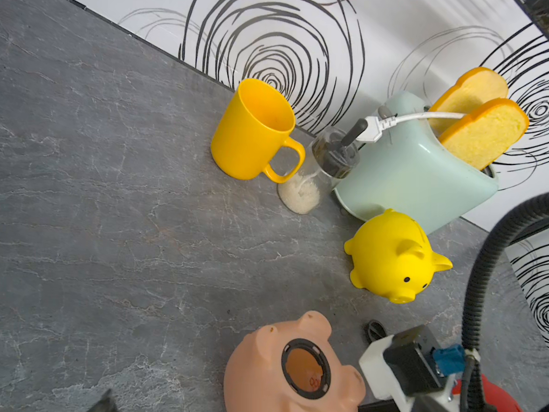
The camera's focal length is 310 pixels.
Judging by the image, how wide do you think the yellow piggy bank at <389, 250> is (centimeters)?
11.1cm.
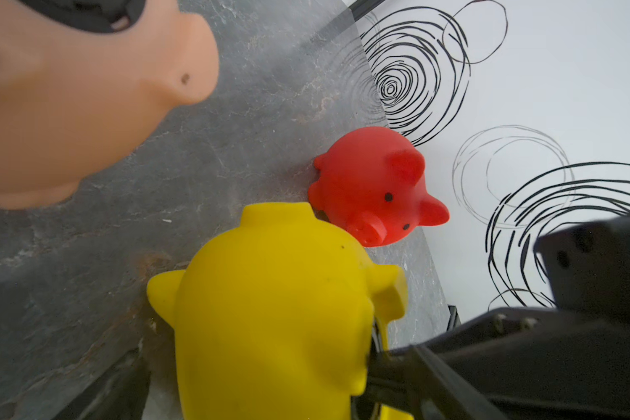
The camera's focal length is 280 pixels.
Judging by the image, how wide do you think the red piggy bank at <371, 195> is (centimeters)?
9.5cm.
